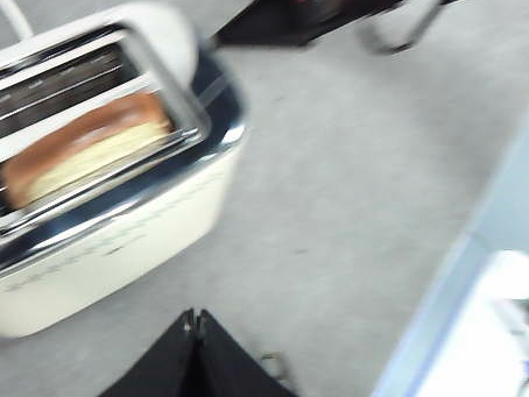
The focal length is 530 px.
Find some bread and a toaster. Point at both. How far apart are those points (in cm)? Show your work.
Bread: pixel (133, 121), depth ≈ 33.5 cm
Toaster: pixel (21, 267), depth ≈ 33.2 cm
Offset across the image ≈ 11.5 cm
Depth offset = 33.5 − 33.2 = 0.3 cm
Distance = √(offset across the image² + depth offset²) = √(11.5² + 0.3²) = 11.5 cm
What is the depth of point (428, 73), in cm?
64.9
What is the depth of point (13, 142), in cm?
35.6
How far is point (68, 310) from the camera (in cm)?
45.3
